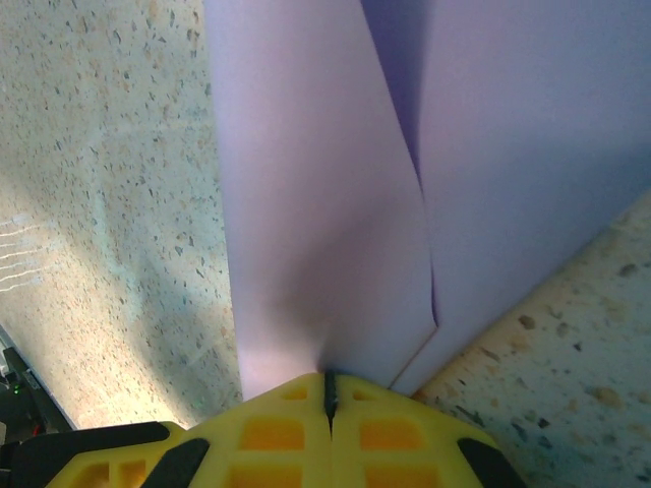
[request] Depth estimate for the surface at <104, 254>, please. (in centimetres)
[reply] 17.6
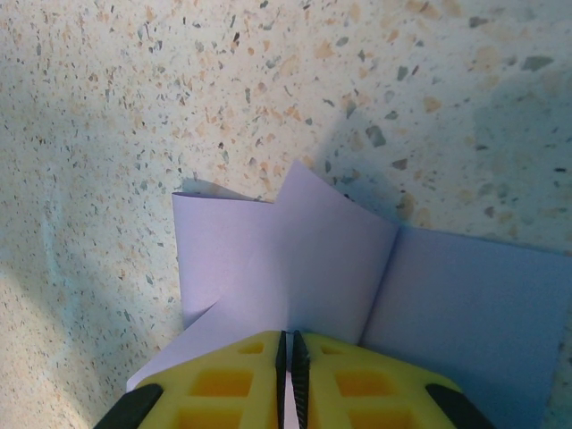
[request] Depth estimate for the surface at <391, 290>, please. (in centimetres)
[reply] 7.8
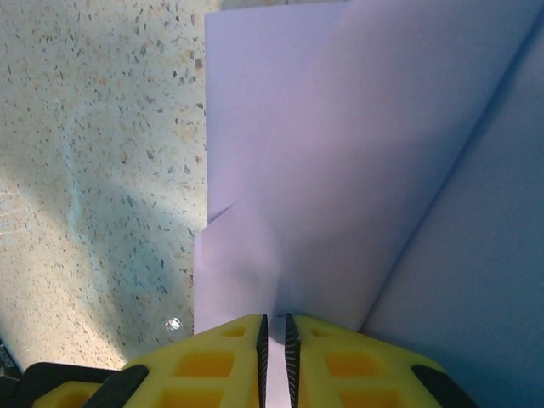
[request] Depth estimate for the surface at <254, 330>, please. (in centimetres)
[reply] 7.8
